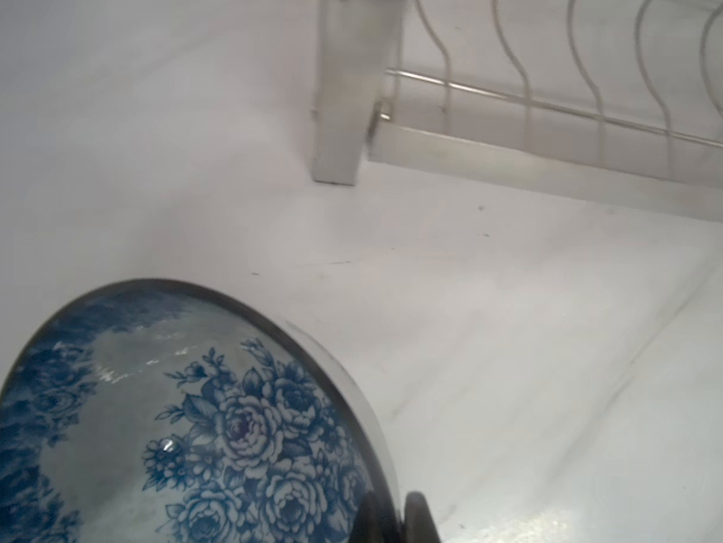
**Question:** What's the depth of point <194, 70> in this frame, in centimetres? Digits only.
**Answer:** 20.0

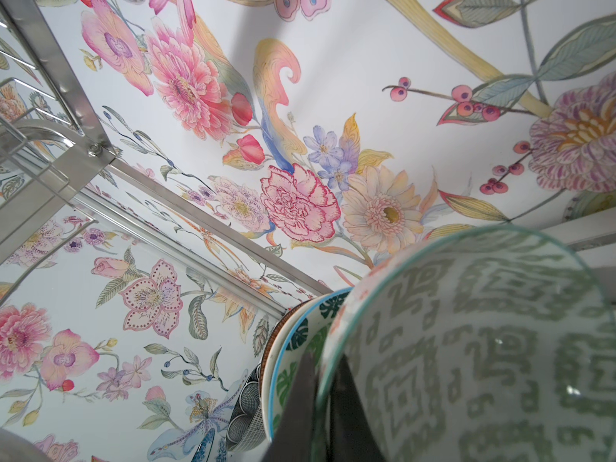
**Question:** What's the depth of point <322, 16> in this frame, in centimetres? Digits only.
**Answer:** 18.8

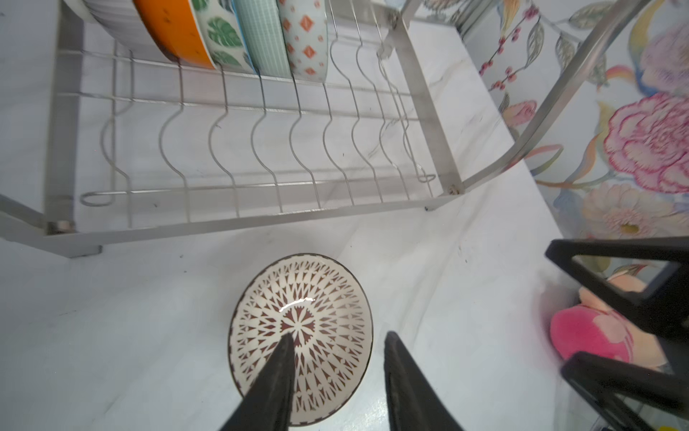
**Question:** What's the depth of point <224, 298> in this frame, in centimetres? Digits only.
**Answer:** 22.6

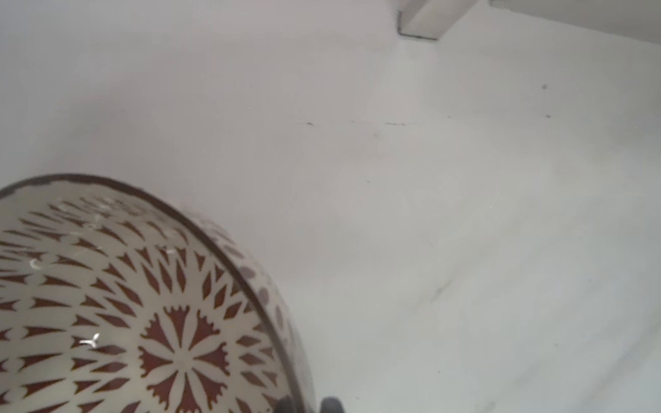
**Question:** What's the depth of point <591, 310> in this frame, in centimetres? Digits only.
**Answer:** 21.3

